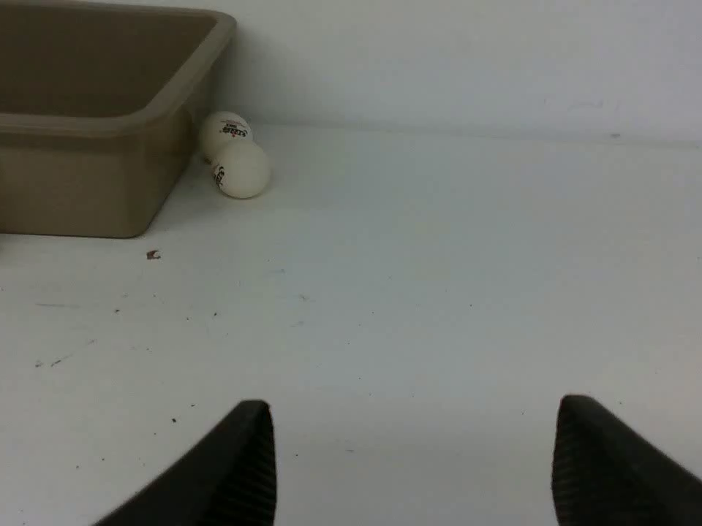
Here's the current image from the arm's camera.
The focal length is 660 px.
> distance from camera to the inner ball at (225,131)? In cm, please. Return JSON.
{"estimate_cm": 49.9}
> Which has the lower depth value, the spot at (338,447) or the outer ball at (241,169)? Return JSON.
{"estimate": "spot at (338,447)"}
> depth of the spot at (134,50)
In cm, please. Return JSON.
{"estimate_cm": 54.1}
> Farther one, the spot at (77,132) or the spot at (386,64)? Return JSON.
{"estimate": "spot at (386,64)"}
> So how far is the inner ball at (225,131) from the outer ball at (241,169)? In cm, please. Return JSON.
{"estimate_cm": 4.9}
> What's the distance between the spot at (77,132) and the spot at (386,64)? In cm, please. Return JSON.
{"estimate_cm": 28.2}
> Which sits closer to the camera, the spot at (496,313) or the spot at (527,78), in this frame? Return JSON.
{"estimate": "spot at (496,313)"}
